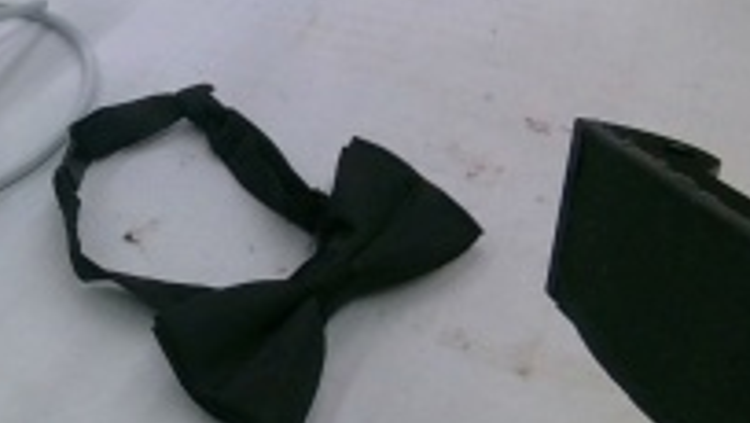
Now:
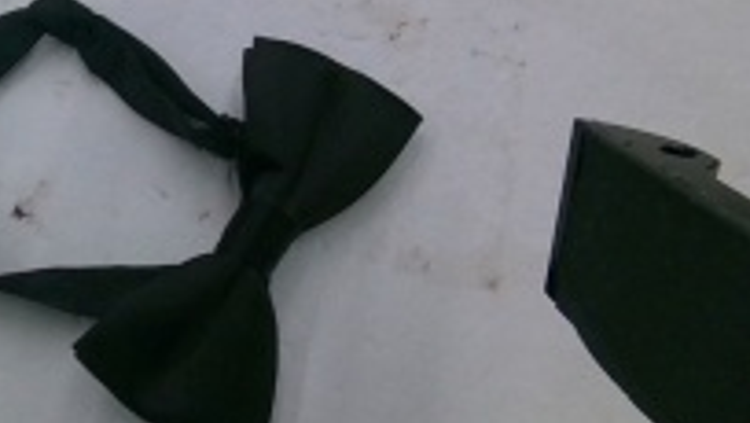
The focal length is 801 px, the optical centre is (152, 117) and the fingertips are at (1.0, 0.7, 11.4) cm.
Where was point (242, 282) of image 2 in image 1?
[304, 307]
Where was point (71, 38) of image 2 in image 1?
[204, 124]
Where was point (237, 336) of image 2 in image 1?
[291, 351]
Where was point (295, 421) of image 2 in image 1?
out of view
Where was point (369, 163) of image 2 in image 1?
[431, 253]
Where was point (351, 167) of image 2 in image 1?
[415, 251]
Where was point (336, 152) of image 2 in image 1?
[404, 236]
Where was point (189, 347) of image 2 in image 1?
[246, 349]
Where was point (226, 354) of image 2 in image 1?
[278, 364]
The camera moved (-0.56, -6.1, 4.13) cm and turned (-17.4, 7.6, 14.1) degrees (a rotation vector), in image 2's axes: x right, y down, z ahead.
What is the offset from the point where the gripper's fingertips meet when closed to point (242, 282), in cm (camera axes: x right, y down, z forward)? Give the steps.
Match in image 1: (304, 307)
Lens distortion: small
Corrected for the turn = (304, 307) rotated by (17.4, -7.6, -14.1) degrees = (205, 33)
Shift in y = 33 - 282 = -249 px
Pixels from centre = 33 - 117 = -84 px
Depth = (focal length · move down - pixels from centre · move ahead) / shift = (801 · (-6.1) - (-84) · 4.13) / (-249) = (-4886.1 - (-346.92)) / (-249) = -4539.18 / (-249) = 18.2 cm
Right of the camera = (x - centre x) · depth / focal length = (242 - 152) · 18.2 / 801 = 2.0 cm
Down from the camera = (y - centre y) · depth / focal length = (282 - 117) · 18.2 / 801 = 3.7 cm
Offset = (right, down, depth) - fingertips = (2.0, 3.7, 18.2) - (1.0, 0.7, 11.4) = (1.0, 3.0, 6.8) cm
Would the fingertips close on that exact spot? no
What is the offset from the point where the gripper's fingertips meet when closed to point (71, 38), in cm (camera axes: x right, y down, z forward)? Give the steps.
Match in image 1: (204, 124)
Lens distortion: small
Corrected for the turn = (204, 124) rotated by (17.4, -7.6, -14.1) degrees = (67, -124)
Shift in y = -124 - 38 = -162 px
Pixels from centre = -124 - 117 = -241 px
Depth = (focal length · move down - pixels from centre · move ahead) / shift = (801 · (-6.1) - (-241) · 4.13) / (-162) = (-4886.1 - (-995.33)) / (-162) = -3890.77 / (-162) = 24.0 cm
Right of the camera = (x - centre x) · depth / focal length = (71 - 152) · 24.0 / 801 = -2.4 cm
Down from the camera = (y - centre y) · depth / focal length = (38 - 117) · 24.0 / 801 = -2.4 cm
Offset = (right, down, depth) - fingertips = (-2.4, -2.4, 24.0) - (1.0, 0.7, 11.4) = (-3.4, -3.1, 12.6) cm
Would the fingertips close on that exact spot? no
